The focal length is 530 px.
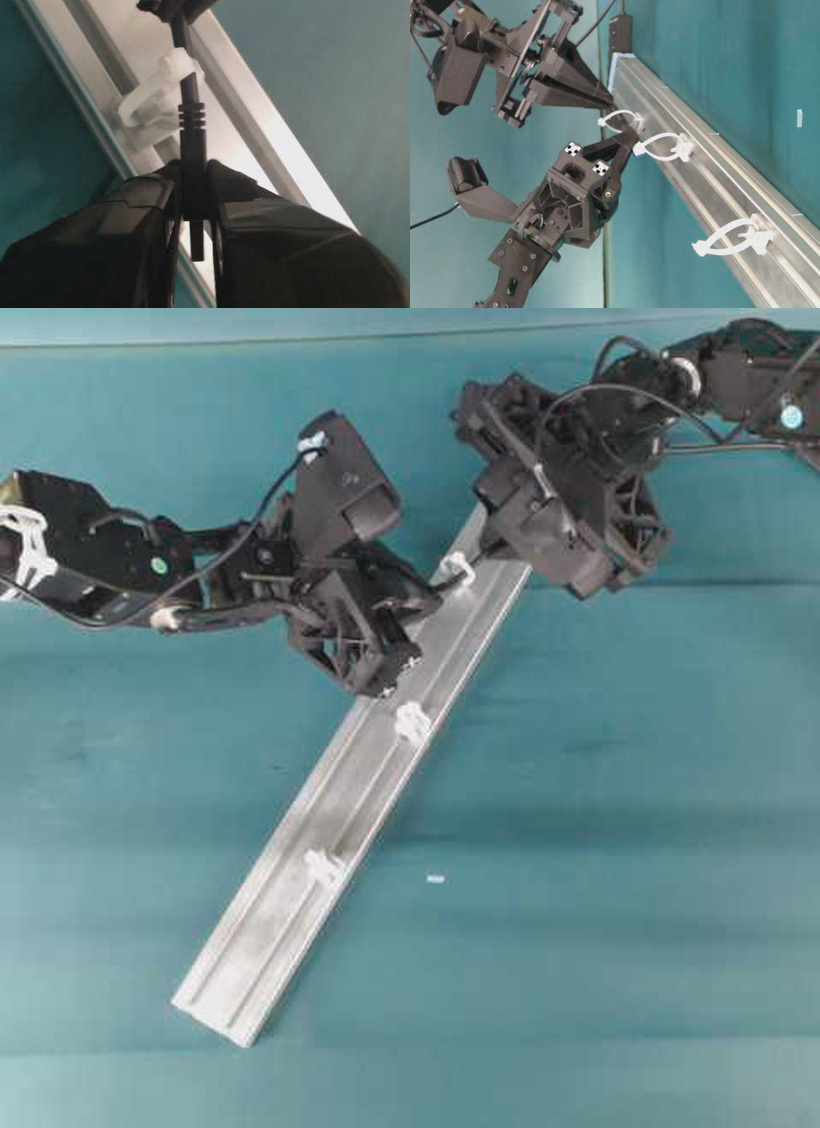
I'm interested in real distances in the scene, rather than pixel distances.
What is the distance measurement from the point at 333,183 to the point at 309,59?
56mm

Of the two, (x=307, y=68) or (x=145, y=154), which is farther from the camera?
(x=307, y=68)

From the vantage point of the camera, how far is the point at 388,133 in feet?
0.77

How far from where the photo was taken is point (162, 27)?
195mm

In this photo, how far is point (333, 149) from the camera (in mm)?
225

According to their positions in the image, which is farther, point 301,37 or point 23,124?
point 301,37

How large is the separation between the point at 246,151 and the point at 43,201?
0.08 m

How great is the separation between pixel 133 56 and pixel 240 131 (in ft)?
0.15

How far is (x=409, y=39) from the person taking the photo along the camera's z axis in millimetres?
249

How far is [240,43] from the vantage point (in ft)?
0.75

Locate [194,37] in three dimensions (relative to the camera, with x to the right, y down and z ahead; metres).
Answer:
(-0.004, -0.042, 0.193)

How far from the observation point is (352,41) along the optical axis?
0.24 m

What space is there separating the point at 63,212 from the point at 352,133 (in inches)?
4.90

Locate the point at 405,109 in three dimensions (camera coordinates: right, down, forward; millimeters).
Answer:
(90, -20, 238)

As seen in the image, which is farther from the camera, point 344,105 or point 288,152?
point 344,105

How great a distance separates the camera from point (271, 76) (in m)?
0.23

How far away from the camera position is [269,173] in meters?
0.19

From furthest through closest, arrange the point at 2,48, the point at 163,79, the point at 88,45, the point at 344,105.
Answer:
1. the point at 344,105
2. the point at 2,48
3. the point at 88,45
4. the point at 163,79

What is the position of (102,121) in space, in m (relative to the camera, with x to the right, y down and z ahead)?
(-0.035, -0.011, 0.181)

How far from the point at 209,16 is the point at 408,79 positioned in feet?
0.34

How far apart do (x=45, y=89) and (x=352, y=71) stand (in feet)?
0.43

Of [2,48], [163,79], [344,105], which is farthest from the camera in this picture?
[344,105]

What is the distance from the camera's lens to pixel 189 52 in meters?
0.16
